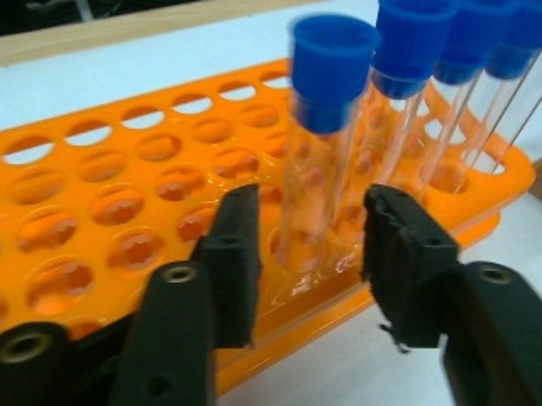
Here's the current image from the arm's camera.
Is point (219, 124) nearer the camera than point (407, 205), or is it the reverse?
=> point (407, 205)
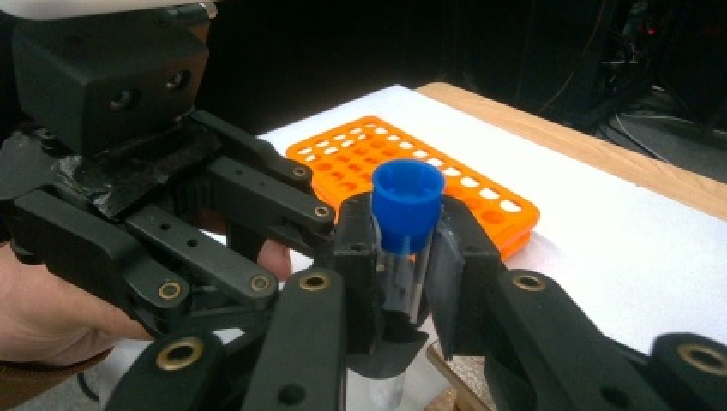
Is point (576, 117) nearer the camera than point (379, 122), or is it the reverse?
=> point (379, 122)
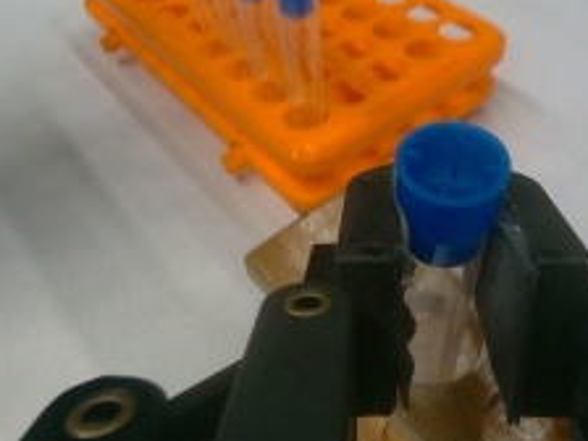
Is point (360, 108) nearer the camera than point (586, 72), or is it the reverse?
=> point (360, 108)
